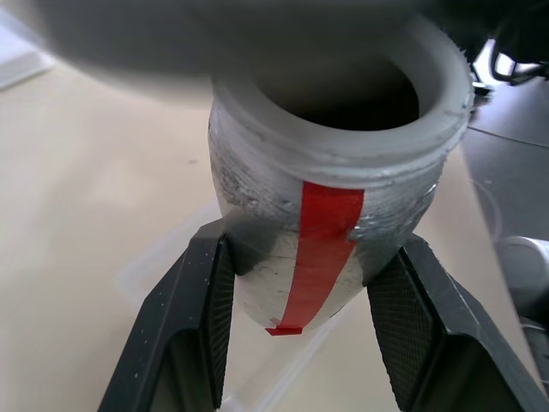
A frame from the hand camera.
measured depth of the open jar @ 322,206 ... 55 millimetres
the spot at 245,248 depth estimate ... 73 millimetres
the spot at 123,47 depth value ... 77 millimetres
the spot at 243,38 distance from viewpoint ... 63 millimetres
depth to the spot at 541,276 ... 321 millimetres
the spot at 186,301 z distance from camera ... 63 millimetres
